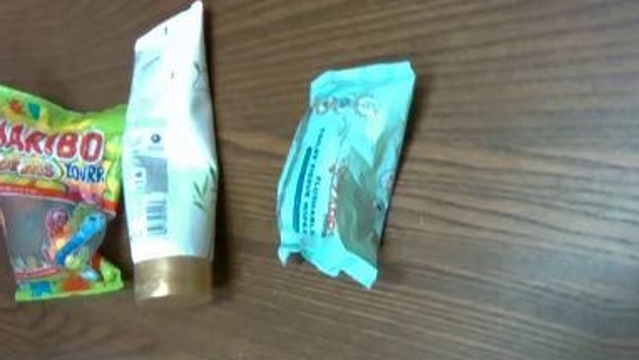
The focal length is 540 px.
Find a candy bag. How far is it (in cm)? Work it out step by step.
Location: (51, 146)
Edge pixels: (53, 104), (53, 297)
Size in the image = 297 - 104 = 193 px
Real size ≈ 16.1 cm
Depth = focal length · real size / size in the image = 540 · 16.1 / 193 = 45.0 cm
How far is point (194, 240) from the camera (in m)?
0.353
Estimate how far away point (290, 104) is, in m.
0.363
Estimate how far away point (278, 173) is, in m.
0.366
